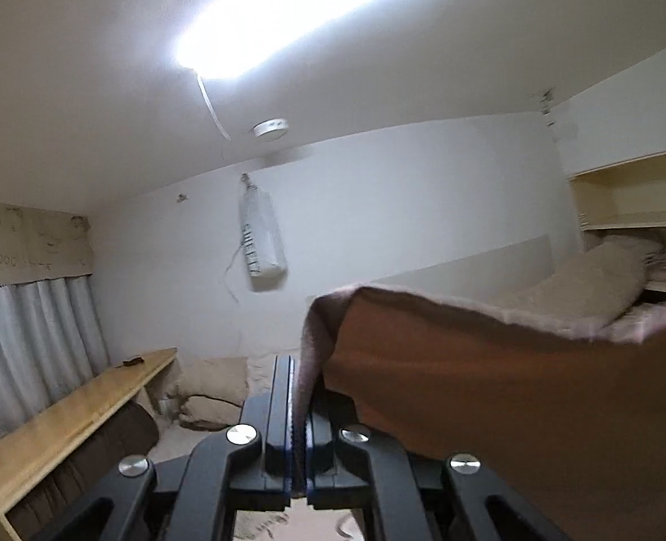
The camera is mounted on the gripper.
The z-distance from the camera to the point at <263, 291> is 1.31 meters.
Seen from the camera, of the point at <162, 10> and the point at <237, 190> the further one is the point at <237, 190>.
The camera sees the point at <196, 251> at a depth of 1.28 meters.
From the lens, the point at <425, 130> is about 1.36 meters away.
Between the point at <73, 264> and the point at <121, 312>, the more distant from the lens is the point at <121, 312>.
